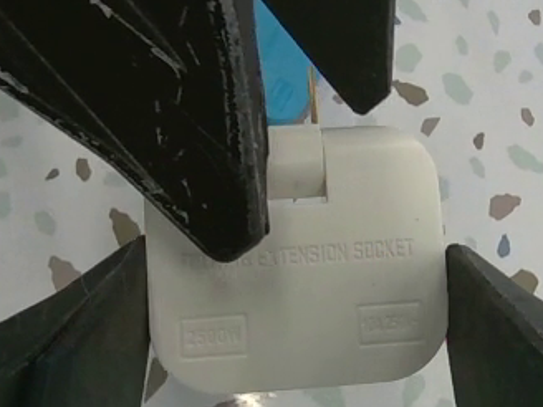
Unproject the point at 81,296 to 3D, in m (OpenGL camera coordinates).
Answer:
(-0.031, -0.015, -0.110)

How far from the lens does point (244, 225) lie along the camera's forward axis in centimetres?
11.6

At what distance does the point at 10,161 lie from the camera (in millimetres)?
275

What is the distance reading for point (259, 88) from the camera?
105mm

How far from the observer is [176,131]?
105 millimetres

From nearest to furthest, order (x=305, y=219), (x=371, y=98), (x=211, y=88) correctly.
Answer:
(x=211, y=88)
(x=305, y=219)
(x=371, y=98)

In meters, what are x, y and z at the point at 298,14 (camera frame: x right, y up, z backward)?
(0.008, 0.056, -0.189)

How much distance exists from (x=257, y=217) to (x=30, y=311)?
0.040 m

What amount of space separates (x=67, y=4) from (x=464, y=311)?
0.089 m

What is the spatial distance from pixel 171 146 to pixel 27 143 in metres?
0.193

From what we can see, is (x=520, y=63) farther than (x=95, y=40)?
Yes

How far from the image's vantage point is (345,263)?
0.138 metres

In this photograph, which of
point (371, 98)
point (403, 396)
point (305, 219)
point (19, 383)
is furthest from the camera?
point (403, 396)

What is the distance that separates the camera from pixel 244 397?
0.270 meters

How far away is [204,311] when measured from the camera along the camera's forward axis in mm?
137

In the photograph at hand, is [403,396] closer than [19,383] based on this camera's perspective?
No

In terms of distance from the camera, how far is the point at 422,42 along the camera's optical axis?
340mm

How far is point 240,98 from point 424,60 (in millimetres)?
258

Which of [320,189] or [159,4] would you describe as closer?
[159,4]

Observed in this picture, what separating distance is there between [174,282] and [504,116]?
0.254 metres

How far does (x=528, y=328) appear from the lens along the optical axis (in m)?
0.094

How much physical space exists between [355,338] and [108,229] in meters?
0.164

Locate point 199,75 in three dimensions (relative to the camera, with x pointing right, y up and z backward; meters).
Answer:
(-0.011, 0.019, -0.099)
